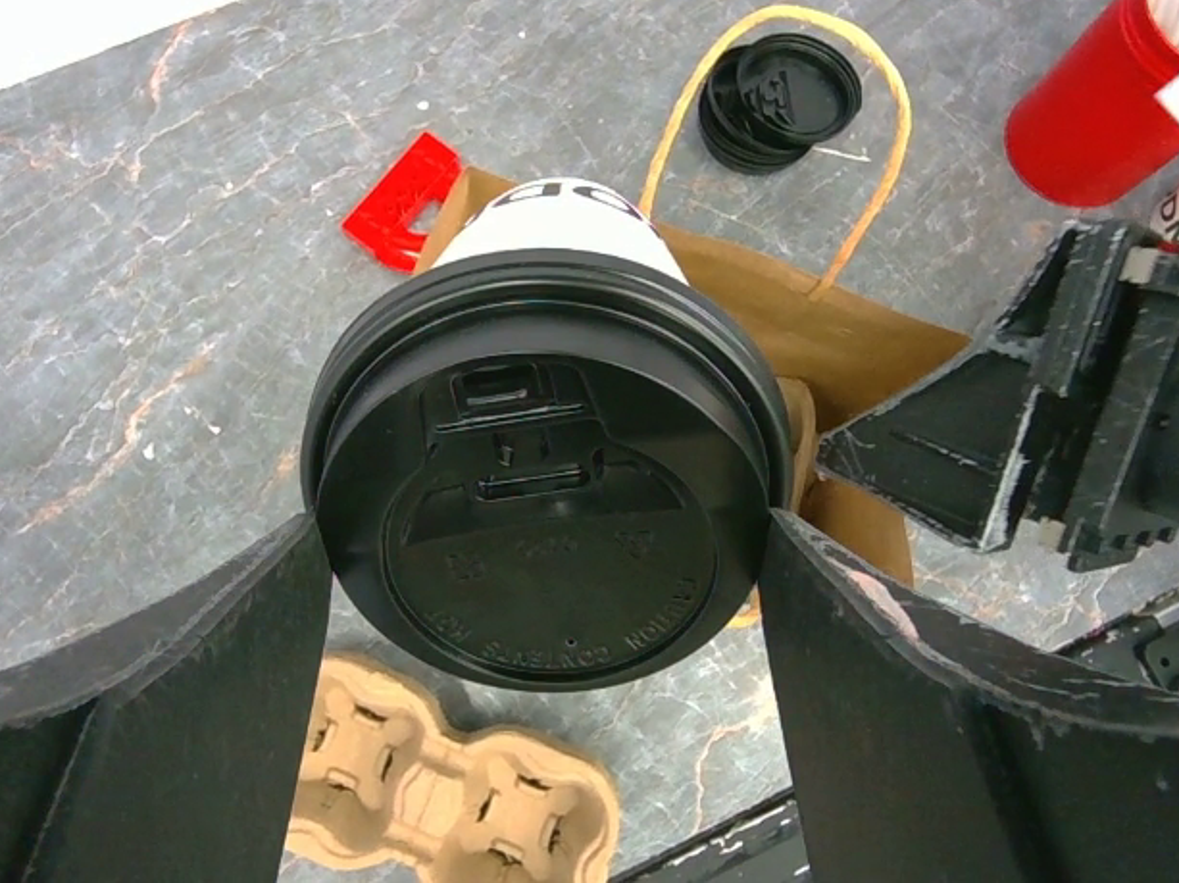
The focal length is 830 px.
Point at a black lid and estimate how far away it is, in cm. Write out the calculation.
Pixel: (551, 454)
Edges: (302, 471), (787, 471)
Size in the image = 787 - 302 = 485 px
Actual size ~ 8.1 cm
Depth = focal length * actual size / size in the image = 830 * 8.1 / 485 = 13.9 cm
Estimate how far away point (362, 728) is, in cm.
50.7
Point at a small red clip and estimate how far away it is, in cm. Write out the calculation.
Pixel: (420, 179)
Edges: (371, 252), (453, 152)
Size in the image = sqrt((453 - 371)**2 + (252 - 152)**2) = 129 px
Actual size ~ 9.5 cm
Depth = focal length * actual size / size in the image = 830 * 9.5 / 129 = 61.1 cm
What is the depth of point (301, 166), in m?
0.625
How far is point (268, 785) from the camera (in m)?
0.110
